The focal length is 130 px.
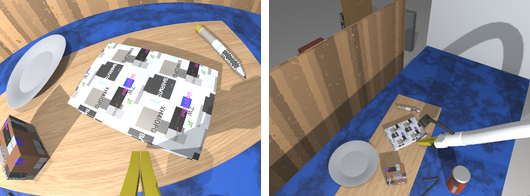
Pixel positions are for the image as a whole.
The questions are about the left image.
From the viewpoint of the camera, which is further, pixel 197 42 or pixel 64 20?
pixel 64 20

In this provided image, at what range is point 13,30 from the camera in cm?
46.1

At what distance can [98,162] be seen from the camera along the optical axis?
5.89 inches

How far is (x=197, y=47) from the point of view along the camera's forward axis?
0.201 metres

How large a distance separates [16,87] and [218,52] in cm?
45.4

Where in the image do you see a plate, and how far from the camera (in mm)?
(34, 70), 256 mm

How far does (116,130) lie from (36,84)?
21.0cm

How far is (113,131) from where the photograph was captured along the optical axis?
164mm

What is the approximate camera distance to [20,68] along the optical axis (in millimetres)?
271

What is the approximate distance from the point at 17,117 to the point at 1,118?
97mm

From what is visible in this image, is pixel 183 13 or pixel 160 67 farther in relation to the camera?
pixel 183 13

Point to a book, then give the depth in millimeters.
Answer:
[149, 97], 148 millimeters

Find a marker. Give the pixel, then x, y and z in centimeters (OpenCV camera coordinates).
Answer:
(221, 50), at (15.3, -8.4, 17.6)

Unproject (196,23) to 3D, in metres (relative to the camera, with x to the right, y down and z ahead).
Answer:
(0.145, -0.169, 0.233)

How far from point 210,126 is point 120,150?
0.391ft

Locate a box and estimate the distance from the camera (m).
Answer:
[20,150], 0.116 m

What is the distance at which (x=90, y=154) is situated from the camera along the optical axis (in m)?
0.156

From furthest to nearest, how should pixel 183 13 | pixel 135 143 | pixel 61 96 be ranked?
pixel 183 13 → pixel 61 96 → pixel 135 143

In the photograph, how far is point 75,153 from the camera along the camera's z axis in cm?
15.9

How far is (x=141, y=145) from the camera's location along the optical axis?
5.91 inches

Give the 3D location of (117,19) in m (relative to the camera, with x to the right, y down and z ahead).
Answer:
(-0.034, -0.192, 0.281)
